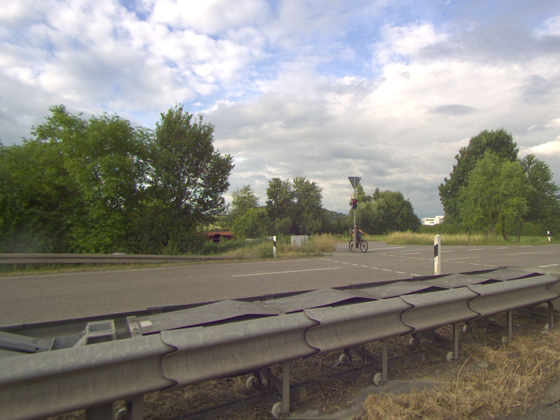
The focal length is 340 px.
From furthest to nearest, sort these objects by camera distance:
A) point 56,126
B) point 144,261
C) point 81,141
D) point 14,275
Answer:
1. point 56,126
2. point 81,141
3. point 144,261
4. point 14,275

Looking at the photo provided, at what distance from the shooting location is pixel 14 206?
14.9 m

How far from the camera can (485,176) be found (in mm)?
35368

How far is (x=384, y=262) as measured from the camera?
1254 centimetres

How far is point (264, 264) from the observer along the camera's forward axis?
12781 mm

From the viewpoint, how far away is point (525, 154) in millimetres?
35831

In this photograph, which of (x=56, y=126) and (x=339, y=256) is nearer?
(x=339, y=256)

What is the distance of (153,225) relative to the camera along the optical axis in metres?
16.7

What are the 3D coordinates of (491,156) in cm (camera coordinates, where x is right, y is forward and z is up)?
(2297, 3623, 558)

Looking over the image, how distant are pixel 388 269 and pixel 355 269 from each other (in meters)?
1.03

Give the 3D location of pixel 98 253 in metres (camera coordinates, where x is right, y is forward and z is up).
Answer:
(-6.57, 12.89, -1.52)

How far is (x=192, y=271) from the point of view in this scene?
1077 cm

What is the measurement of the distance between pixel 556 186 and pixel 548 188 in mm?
840

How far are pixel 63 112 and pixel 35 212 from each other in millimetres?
4219

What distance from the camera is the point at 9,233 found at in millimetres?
14509

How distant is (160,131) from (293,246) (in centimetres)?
908

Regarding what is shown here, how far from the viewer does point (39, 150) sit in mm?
16439

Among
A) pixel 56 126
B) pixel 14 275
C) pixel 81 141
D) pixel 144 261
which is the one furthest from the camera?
pixel 56 126

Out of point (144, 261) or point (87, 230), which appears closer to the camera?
point (144, 261)

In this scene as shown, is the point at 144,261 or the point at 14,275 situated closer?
the point at 14,275

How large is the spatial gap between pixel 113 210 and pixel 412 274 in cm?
1377

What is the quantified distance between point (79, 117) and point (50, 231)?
190 inches

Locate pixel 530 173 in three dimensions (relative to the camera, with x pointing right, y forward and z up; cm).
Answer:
(2629, 3471, 373)
